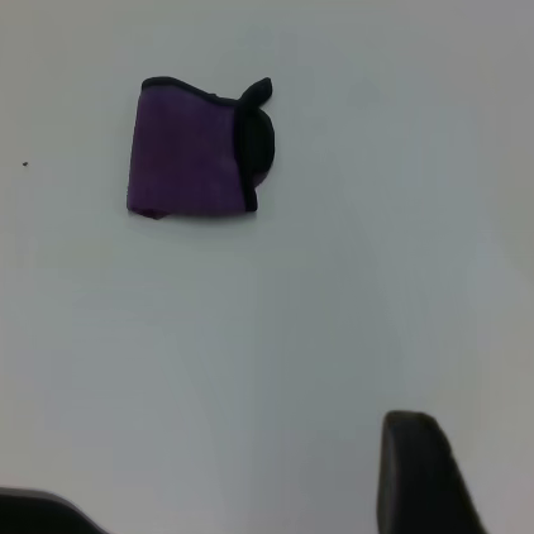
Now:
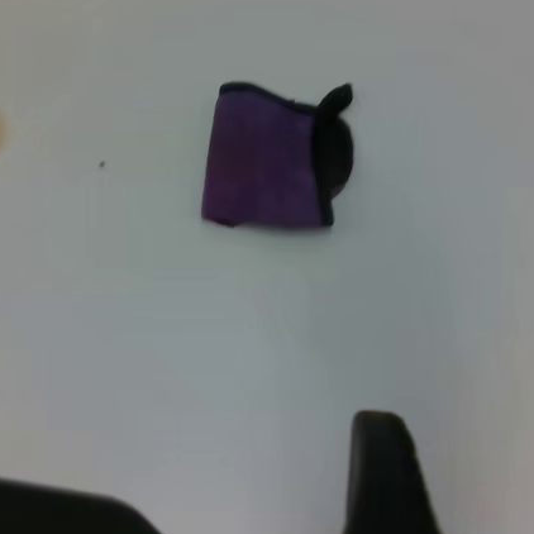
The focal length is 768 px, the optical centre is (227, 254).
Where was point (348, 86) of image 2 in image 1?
[268, 80]
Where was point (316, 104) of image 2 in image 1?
[237, 98]
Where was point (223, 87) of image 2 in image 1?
[145, 83]
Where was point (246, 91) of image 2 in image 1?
[168, 86]
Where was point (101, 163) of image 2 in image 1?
[24, 164]
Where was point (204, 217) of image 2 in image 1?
[130, 209]
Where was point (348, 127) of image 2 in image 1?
[269, 118]
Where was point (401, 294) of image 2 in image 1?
[328, 273]
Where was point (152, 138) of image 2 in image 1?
[75, 136]
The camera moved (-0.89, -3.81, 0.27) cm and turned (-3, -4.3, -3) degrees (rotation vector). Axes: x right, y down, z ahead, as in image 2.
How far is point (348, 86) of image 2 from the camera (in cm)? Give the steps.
Match in image 1: (268, 80)
Lens distortion: small
Corrected for the turn = (268, 80) rotated by (3, 4.3, 3) degrees = (337, 40)
Parallax in y = 40 − 86 = -46 px
Pixels from centre = 40 − 254 = -214 px
Depth = (focal length × move down − pixels from centre × move ahead) / parallax = (768 × (-3.81) − (-214) × 0.27) / (-46) = (-2926.08 − (-57.78)) / (-46) = -2868.3 / (-46) = 62.4 cm
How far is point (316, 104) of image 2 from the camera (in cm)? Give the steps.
Match in image 1: (237, 98)
Lens distortion: small
Corrected for the turn = (237, 98) rotated by (3, 4.3, 3) degrees = (305, 57)
Parallax in y = 57 − 104 = -47 px
Pixels from centre = 57 − 254 = -197 px
Depth = (focal length × move down − pixels from centre × move ahead) / parallax = (768 × (-3.81) − (-197) × 0.27) / (-47) = (-2926.08 − (-53.19)) / (-47) = -2872.89 / (-47) = 61.1 cm
